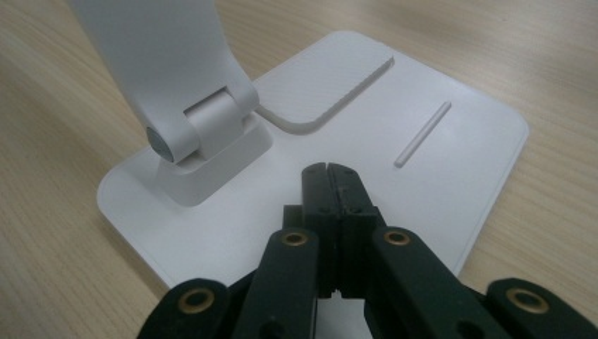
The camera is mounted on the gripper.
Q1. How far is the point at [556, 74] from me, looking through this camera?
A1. 20.6 cm

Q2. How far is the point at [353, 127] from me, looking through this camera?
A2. 13.9 cm

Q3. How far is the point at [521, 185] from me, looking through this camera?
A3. 14.4 cm

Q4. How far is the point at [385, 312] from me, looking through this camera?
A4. 6.3 cm

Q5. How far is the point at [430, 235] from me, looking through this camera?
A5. 11.1 cm

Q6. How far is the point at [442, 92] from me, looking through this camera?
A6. 16.0 cm

